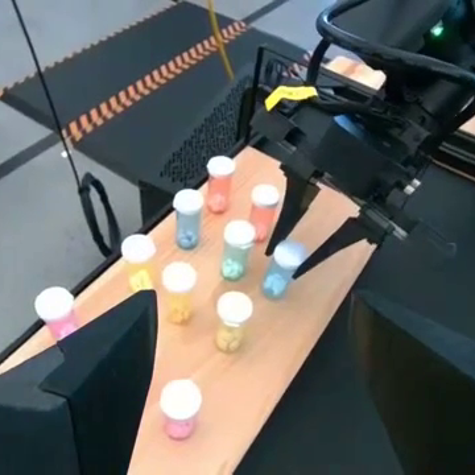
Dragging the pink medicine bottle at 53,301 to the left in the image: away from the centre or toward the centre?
Away from the centre
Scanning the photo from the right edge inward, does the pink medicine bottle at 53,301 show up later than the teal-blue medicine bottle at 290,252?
Yes
